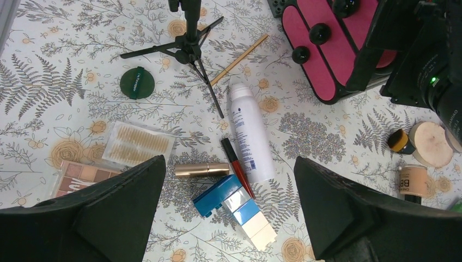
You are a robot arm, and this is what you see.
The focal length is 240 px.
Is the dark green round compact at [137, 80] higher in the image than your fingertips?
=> yes
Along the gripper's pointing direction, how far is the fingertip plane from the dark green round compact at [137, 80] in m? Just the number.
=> 0.213
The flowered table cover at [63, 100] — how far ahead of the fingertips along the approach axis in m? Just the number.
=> 0.177
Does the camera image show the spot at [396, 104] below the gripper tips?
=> no
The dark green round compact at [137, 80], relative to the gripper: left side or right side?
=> left
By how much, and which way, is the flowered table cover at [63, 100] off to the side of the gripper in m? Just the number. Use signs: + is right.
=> -0.249
